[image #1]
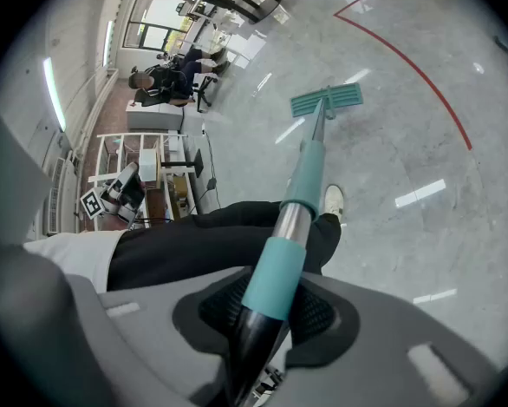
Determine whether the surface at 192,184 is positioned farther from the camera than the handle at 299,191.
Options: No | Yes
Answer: Yes
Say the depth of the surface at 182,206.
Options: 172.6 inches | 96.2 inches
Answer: 96.2 inches
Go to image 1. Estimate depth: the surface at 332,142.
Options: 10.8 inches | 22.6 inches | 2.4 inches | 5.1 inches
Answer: 22.6 inches
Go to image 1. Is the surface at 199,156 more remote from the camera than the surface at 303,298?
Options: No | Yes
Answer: Yes
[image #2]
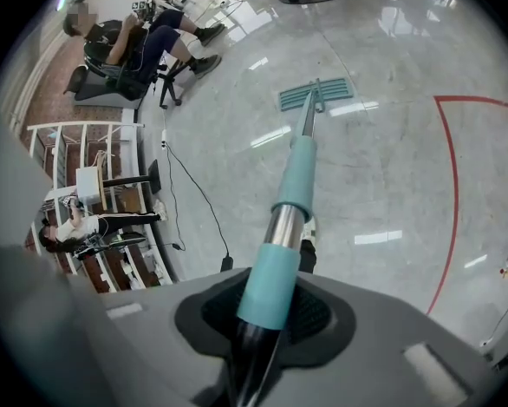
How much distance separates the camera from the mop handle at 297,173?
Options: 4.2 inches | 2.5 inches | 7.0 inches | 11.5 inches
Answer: 4.2 inches
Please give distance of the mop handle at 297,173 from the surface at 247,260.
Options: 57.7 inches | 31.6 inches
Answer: 31.6 inches
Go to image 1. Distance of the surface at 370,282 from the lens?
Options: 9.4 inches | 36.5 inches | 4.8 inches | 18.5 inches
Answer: 18.5 inches
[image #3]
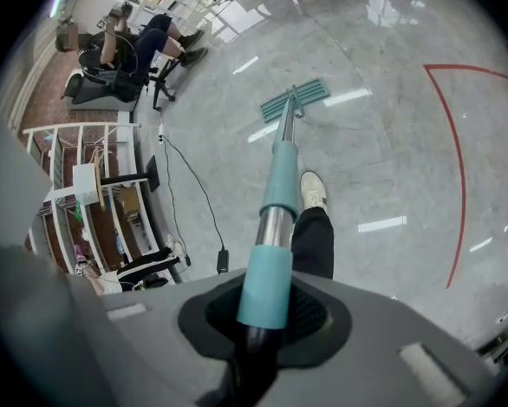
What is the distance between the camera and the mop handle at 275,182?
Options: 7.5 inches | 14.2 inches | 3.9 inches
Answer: 3.9 inches
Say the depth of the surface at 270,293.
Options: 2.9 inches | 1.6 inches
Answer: 2.9 inches
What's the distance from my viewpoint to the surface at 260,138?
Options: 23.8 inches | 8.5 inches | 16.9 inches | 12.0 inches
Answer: 23.8 inches
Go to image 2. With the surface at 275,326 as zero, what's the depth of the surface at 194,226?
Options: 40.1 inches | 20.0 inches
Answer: 40.1 inches
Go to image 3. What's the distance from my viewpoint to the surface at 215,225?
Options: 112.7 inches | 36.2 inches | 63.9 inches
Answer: 36.2 inches
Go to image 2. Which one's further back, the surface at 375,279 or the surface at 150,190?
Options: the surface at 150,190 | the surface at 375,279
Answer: the surface at 150,190
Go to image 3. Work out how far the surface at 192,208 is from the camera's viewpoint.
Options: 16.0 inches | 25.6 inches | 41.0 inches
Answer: 41.0 inches
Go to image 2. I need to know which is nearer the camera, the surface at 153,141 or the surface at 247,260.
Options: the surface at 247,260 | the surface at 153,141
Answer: the surface at 247,260
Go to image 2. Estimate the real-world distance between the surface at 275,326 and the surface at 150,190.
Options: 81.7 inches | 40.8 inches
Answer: 81.7 inches
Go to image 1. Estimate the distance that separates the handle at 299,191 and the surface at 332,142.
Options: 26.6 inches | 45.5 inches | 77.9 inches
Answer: 26.6 inches
